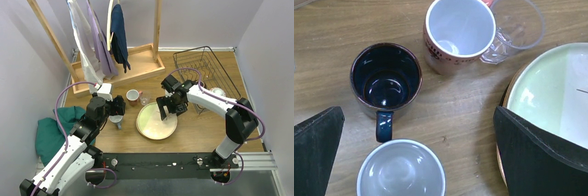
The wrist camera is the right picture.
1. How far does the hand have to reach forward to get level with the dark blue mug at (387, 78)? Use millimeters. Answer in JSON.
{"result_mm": 114}
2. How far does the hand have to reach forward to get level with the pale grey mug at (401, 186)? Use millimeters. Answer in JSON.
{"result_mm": 13}
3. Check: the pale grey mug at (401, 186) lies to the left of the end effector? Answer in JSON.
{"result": true}
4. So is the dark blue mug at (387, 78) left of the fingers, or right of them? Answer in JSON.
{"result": "left"}
